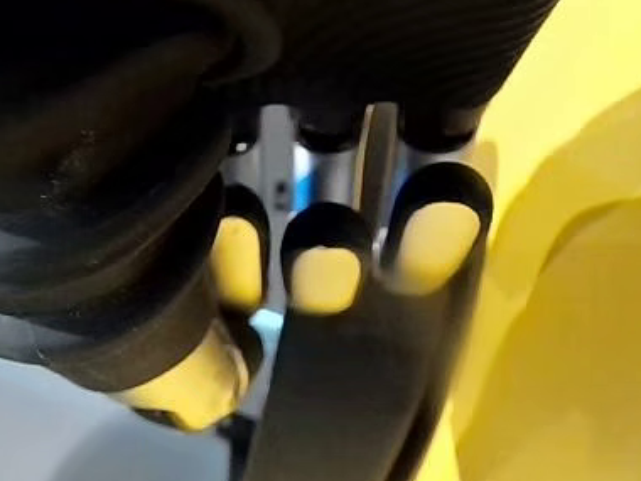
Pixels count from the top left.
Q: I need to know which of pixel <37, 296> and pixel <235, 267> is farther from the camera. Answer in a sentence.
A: I'd go with pixel <235, 267>.
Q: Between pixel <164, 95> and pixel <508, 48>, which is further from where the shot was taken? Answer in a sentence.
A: My answer is pixel <508, 48>.
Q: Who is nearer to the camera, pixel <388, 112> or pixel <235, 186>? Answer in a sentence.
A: Pixel <235, 186> is in front.
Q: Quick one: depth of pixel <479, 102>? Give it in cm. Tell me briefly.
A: 10.6 cm.
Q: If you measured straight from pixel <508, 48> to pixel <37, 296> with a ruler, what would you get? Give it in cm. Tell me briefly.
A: ~8.2 cm
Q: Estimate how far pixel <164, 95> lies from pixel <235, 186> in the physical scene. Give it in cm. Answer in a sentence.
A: They're about 4.8 cm apart.
